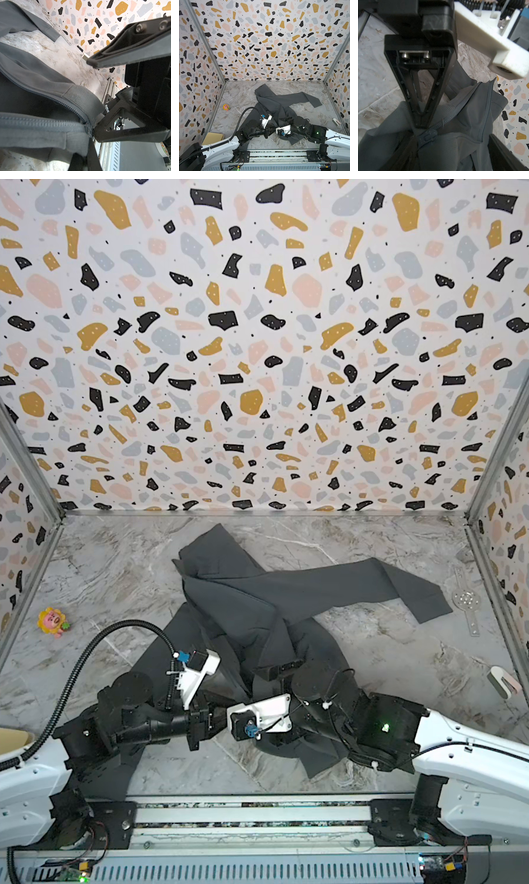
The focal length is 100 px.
does the gripper need to shift right to line up with the zipper slider near [428, 136]
Return a boolean.
Answer:
false
